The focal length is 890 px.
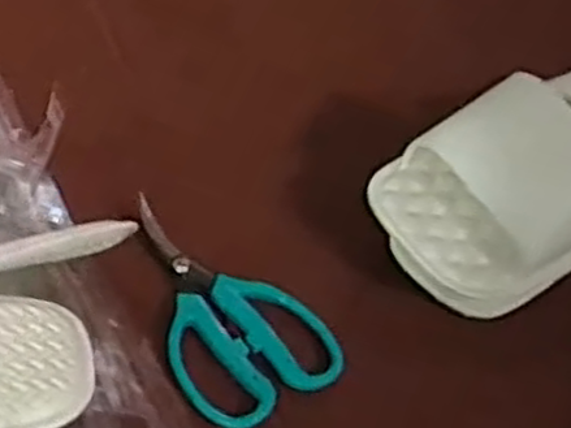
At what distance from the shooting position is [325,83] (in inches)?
26.10

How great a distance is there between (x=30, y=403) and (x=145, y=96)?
31.6cm

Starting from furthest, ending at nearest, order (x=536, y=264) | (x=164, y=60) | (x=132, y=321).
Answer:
(x=164, y=60) > (x=536, y=264) > (x=132, y=321)

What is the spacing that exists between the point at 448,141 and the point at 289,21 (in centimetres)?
21.1

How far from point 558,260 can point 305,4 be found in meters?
0.28

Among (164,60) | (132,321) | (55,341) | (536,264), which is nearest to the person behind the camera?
(55,341)

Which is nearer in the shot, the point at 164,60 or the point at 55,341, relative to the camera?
the point at 55,341

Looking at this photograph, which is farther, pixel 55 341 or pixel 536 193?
pixel 536 193

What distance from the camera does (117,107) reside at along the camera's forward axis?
23.94 inches

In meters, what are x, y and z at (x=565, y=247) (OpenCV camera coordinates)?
(0.153, 0.019, 0.550)

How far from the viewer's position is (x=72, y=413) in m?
0.36

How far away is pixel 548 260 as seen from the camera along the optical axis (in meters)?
0.54

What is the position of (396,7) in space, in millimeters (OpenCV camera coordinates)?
(80, -159, 719)

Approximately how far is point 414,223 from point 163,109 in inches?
7.70

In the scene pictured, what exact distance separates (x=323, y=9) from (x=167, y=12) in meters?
0.12

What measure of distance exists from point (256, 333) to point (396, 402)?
0.08 m

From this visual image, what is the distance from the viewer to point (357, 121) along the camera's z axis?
636 millimetres

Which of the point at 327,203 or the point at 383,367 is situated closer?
the point at 383,367

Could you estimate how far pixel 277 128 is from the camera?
0.63m

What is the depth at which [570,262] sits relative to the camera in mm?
571

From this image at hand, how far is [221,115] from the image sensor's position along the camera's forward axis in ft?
2.08

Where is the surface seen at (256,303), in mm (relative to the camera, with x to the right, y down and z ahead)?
(-18, 50, 506)

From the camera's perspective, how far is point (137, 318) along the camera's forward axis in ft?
1.59
